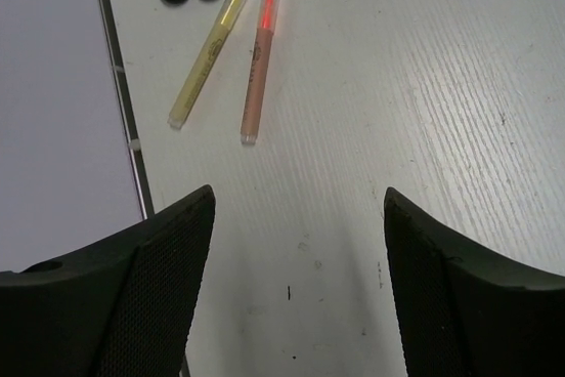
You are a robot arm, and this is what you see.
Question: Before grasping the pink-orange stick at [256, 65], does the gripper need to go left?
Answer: yes

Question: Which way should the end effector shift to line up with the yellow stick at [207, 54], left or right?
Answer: left

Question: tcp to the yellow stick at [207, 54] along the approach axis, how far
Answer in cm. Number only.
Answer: 15.4

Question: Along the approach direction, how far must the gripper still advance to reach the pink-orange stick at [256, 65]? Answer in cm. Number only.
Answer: 14.1

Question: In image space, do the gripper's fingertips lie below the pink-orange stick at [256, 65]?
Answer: yes

